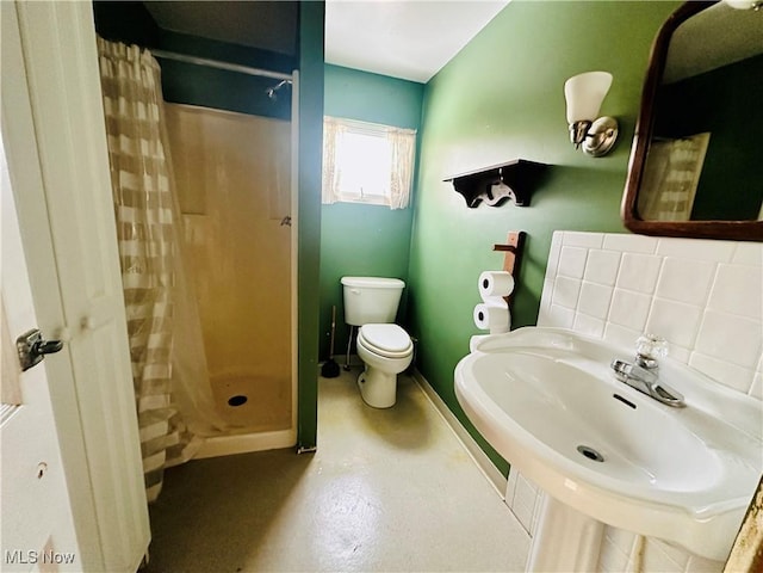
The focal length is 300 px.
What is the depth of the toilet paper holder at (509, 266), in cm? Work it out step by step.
Edges: (523, 231), (510, 309)
Physical size ~ 35.5 cm
Size in the image = sqrt((523 - 510)**2 + (309 - 231)**2) = 79 px
Distance from the camera = focal length * physical size / size in the image = 300 * 35.5 / 79 = 134.8 cm
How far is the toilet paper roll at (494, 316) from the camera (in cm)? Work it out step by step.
Edges: (473, 316), (510, 316)
Physical size ~ 16.8 cm
Size in the image = 510 - 473 = 37 px
Distance from the camera = focal length * physical size / size in the image = 300 * 16.8 / 37 = 136.2 cm
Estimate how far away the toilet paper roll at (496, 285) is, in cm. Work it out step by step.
Edges: (478, 285), (514, 285)
Physical size ~ 16.0 cm
Size in the image = 514 - 478 = 36 px
Distance from the camera = focal length * physical size / size in the image = 300 * 16.0 / 36 = 133.3 cm
